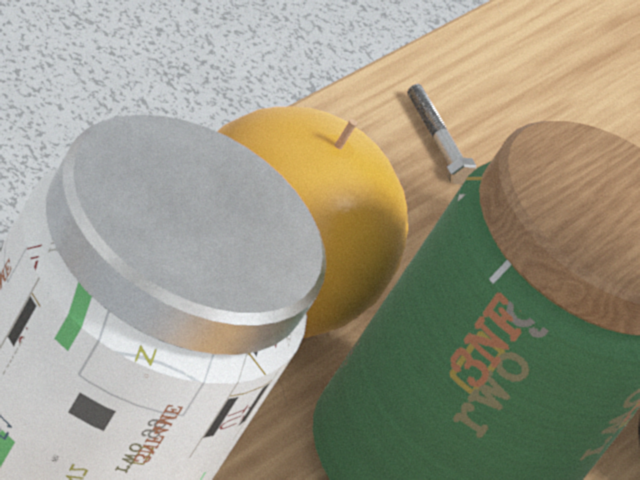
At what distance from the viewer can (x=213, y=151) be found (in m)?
0.70

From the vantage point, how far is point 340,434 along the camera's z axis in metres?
0.80

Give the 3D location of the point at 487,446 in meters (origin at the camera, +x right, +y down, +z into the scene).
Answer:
(0.047, 0.057, 0.770)

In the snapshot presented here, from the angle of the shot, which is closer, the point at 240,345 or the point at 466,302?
the point at 240,345

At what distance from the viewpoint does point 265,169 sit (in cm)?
70.9

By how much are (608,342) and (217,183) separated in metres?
0.12

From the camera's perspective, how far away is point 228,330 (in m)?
0.67

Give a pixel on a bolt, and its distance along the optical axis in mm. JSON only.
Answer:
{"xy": [441, 136], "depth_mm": 954}

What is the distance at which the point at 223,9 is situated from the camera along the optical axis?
2.36m

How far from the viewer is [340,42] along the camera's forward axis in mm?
2401

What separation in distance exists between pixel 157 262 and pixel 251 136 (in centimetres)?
15.8

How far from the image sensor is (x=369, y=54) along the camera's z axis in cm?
240.8

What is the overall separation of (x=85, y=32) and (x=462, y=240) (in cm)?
151.4

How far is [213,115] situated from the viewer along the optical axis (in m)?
2.24

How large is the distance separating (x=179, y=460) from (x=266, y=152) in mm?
143

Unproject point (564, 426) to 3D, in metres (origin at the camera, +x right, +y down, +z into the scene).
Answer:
(0.068, 0.052, 0.765)

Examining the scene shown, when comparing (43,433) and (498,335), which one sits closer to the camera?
(43,433)

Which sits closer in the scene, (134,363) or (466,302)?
(134,363)
